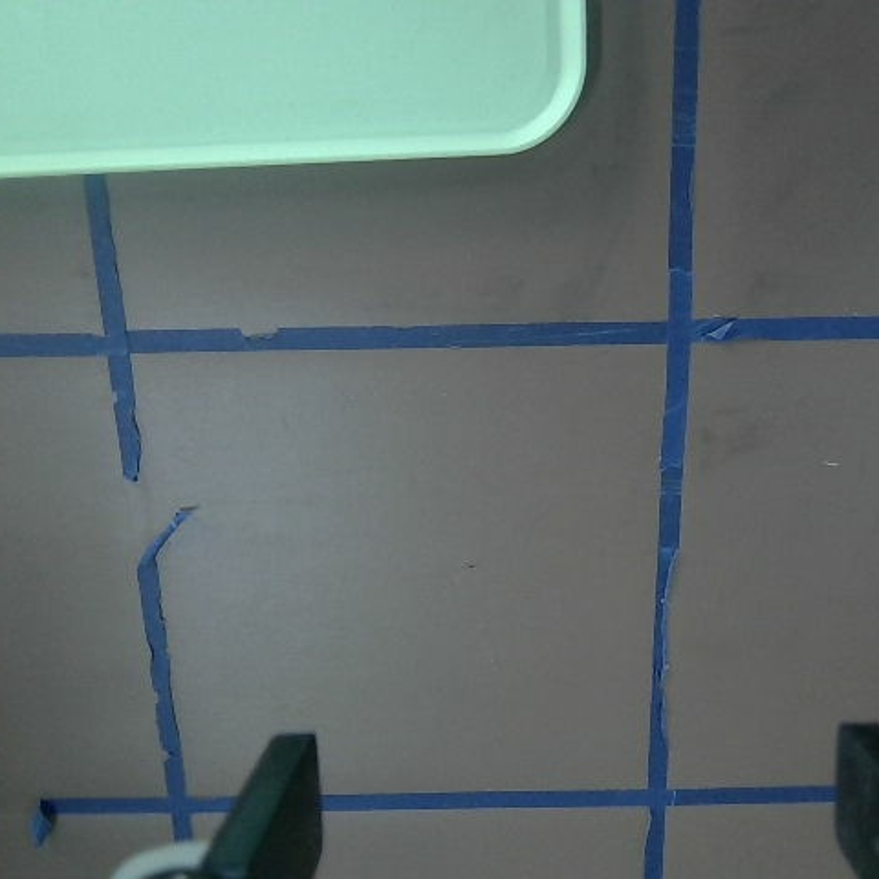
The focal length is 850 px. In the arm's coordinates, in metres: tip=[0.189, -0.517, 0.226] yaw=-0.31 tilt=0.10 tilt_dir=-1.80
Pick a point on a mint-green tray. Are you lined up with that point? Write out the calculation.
Mint-green tray: at (35, 86)
Spot straight below the gripper: (534, 463)
Error right in the image ≈ -0.197 m
Error up in the image ≈ 0.165 m
Image right, in the arm's axes = (cos(yaw), sin(yaw)) = (cos(-0.31), sin(-0.31)) = (0.952, -0.305)
Image up, in the arm's axes = (-sin(yaw), cos(yaw)) = (0.305, 0.952)
Move = error right * image right + error up * image up = -0.197 * (0.952, -0.305) + 0.165 * (0.305, 0.952) = (-0.137, 0.217) m
Goal = tip + move = (0.189, -0.517) + (-0.137, 0.217) = (0.052, -0.300) m
Distance to move = sqrt((-0.137)^2 + 0.217^2) = 0.257 m
Lined up (within 0.02 m)? 0.257 >= 0.02, so no
